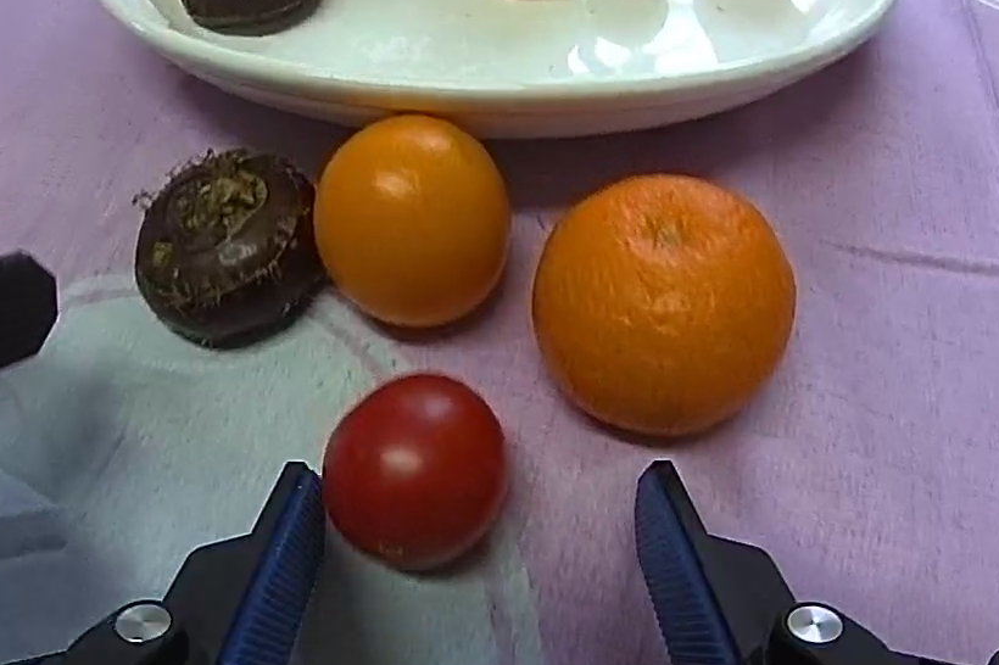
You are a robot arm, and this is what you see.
Input: Which way should I push the orange at column 663, row 288 to get it farther from the red tomato at column 413, row 469: right or left, from the camera's view?
a) left
b) right
Output: b
Input: To find the dark brown fruit at column 223, row 266 in a copy of this photo flipped top-to-bottom, should you look on the right or left?
a) right
b) left
Output: b
Input: If the camera were centred on the red tomato at column 413, row 469 and should pan to centre the dark brown fruit at column 223, row 266, which pan direction would be an error, right or left?
a) left
b) right
Output: b
